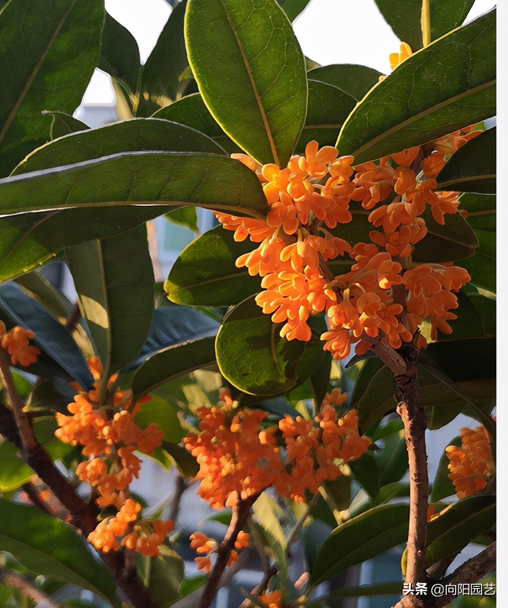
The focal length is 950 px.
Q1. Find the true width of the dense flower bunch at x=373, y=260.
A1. 2.9 in.

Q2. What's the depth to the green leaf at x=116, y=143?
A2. 12.3 in.

